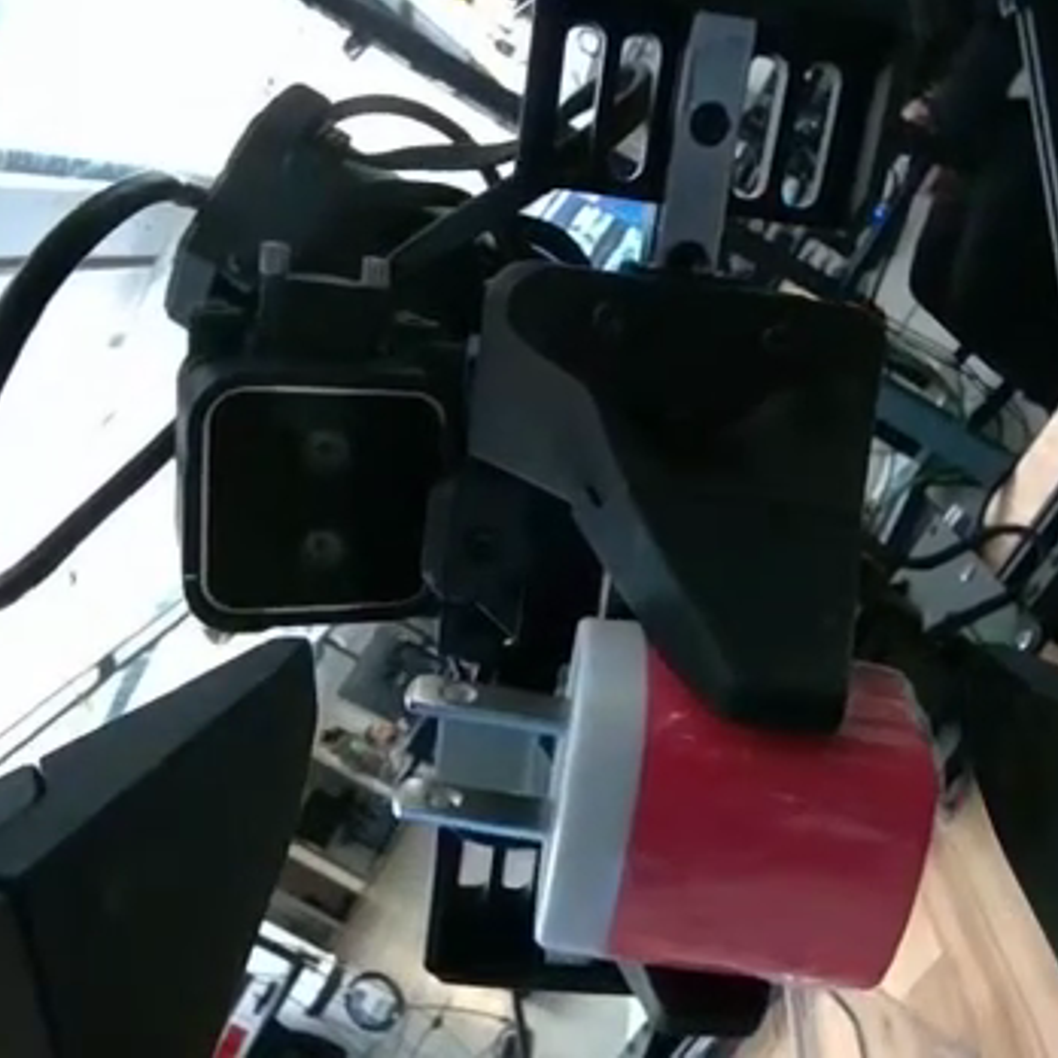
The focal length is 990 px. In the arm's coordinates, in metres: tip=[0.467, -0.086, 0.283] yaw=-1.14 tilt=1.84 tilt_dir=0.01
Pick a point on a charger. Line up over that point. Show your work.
Charger: at (767, 801)
Going straight down, the gripper lands at: (666, 690)
Error right in the picture ≈ -0.004 m
Error up in the picture ≈ -0.022 m
Picture right, in the arm's axes = (cos(yaw), sin(yaw)) = (cos(-1.14), sin(-1.14)) = (0.418, -0.909)
Picture up, in the arm's axes = (-sin(yaw), cos(yaw)) = (0.909, 0.418)
Move = error right × picture right + error up × picture up = -0.004 × (0.418, -0.909) + (-0.022) × (0.909, 0.418) = (-0.022, -0.006) m
Target = tip + move = (0.467, -0.086) + (-0.022, -0.006) = (0.445, -0.092) m
Length of the move = √((-0.022)² + (-0.006)²) = 0.023 m
Lined up before the move (within 0.02 m)? 0.023 ≥ 0.02, so no
